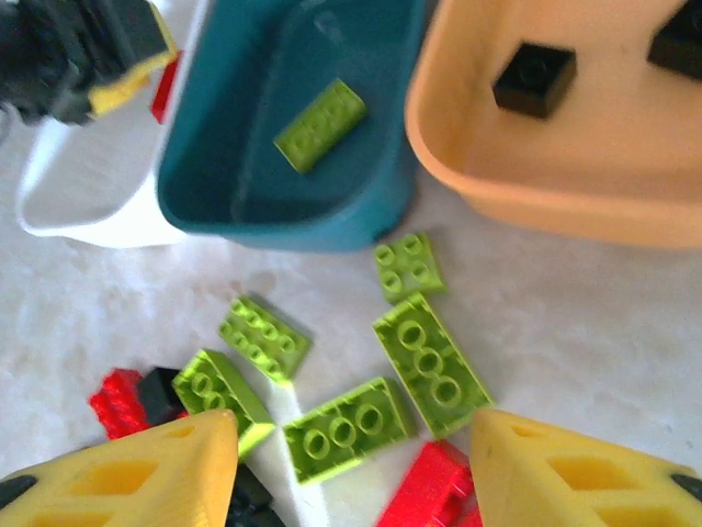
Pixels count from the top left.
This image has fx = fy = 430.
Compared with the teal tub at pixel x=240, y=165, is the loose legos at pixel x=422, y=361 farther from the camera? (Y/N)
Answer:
N
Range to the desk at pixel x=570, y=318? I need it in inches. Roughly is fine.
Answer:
about 8 inches
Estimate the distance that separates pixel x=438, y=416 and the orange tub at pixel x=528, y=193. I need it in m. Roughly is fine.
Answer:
about 0.11 metres
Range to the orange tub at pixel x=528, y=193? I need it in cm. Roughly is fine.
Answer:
about 17 centimetres
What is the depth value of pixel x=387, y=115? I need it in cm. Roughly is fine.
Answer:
about 29 centimetres
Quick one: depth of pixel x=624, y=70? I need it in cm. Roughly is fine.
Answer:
about 23 centimetres
